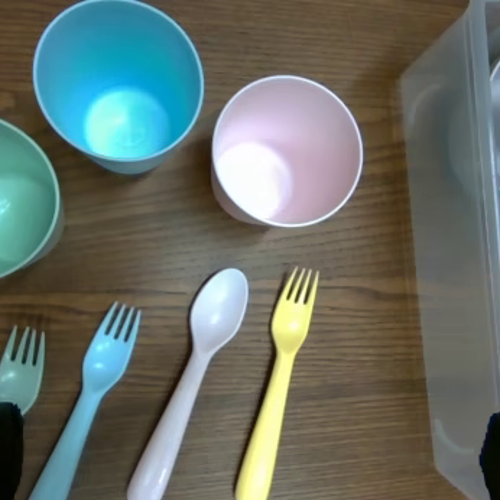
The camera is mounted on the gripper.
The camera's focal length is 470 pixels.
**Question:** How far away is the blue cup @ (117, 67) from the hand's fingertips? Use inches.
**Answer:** ~9.4 in.

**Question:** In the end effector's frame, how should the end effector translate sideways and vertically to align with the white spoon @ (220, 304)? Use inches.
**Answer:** Left 0.9 in, down 3.3 in.

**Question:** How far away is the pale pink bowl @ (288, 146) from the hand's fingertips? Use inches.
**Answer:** ~9.0 in.

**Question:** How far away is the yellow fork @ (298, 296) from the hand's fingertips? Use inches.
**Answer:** ~8.8 in.

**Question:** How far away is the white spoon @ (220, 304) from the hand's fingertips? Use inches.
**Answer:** ~8.0 in.

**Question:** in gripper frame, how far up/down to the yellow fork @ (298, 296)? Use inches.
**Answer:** Down 3.5 in.

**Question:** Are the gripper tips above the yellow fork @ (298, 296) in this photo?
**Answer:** No.

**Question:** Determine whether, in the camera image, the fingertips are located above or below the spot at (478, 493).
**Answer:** Above.

